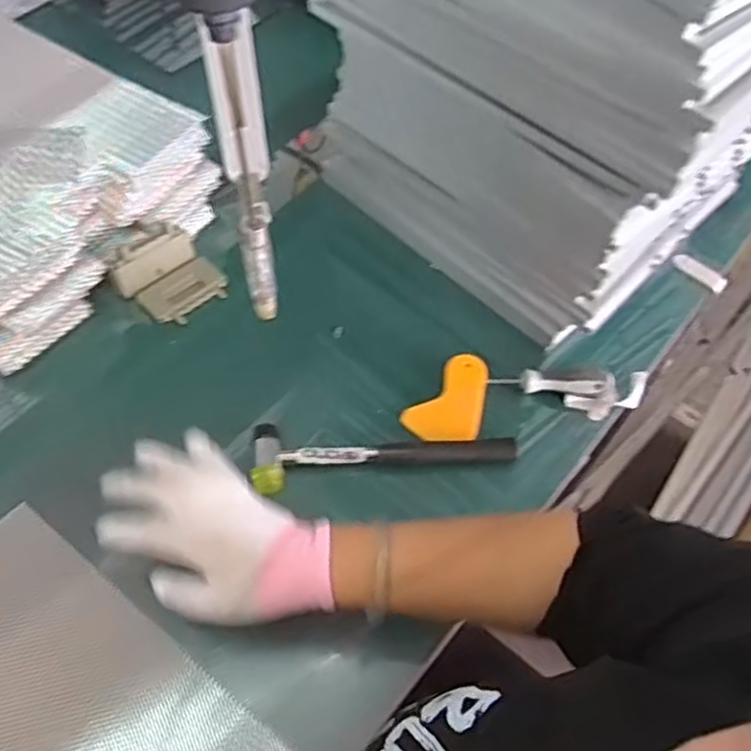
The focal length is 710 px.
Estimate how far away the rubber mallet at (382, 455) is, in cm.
65.6
